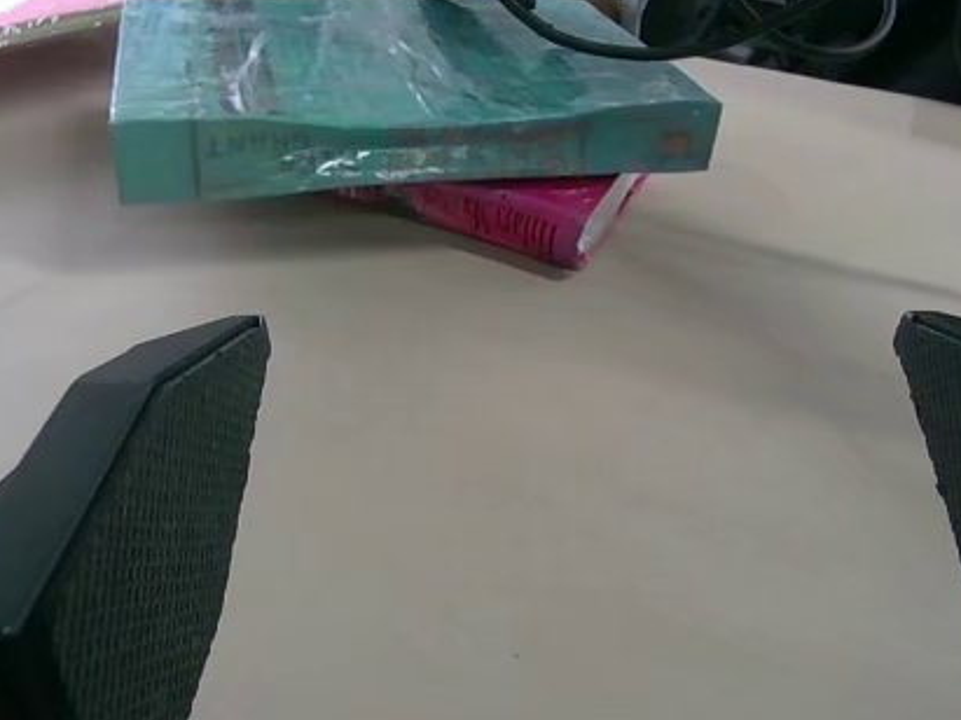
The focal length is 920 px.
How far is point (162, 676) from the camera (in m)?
0.072
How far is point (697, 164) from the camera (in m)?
0.387
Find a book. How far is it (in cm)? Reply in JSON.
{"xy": [384, 87], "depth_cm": 37.4}
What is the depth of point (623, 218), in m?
0.416
